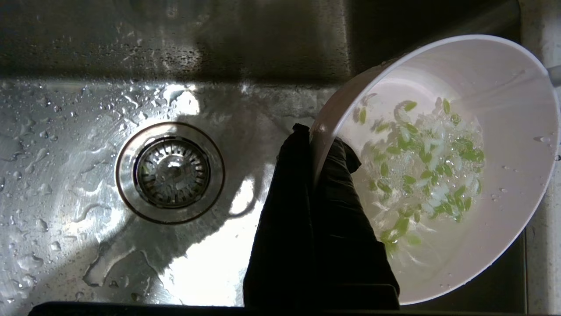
The round drain at (170,165) is approximately 115 mm in width.
